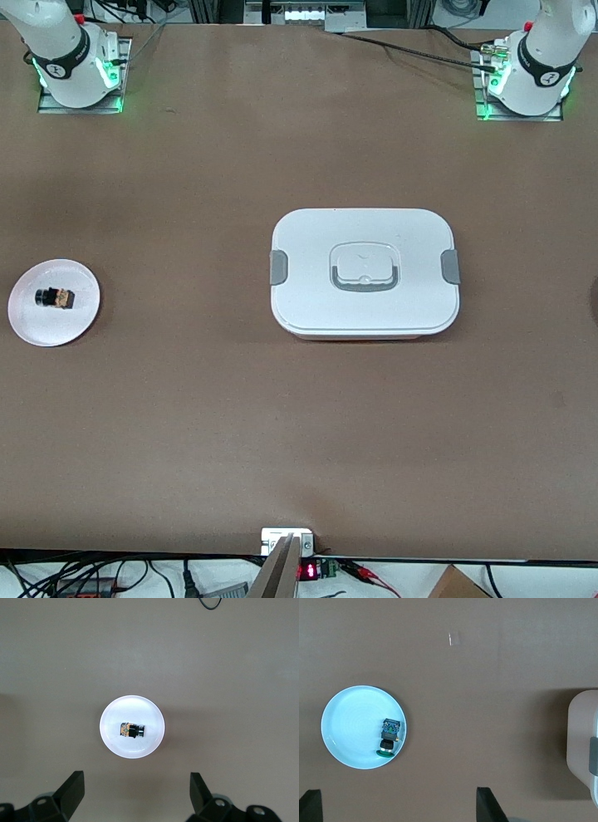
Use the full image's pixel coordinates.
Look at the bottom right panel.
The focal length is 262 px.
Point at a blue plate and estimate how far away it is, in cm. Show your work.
Pixel: (344, 732)
Endpoints: (320, 727), (406, 727)
Size in the image = 406 − 320 = 86 px
Real size ≈ 18.7 cm
Depth = focal length × real size ÷ size in the image = 262 × 18.7 ÷ 86 = 57.0 cm
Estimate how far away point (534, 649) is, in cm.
55.9
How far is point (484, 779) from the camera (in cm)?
59.1
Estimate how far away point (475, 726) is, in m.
0.579
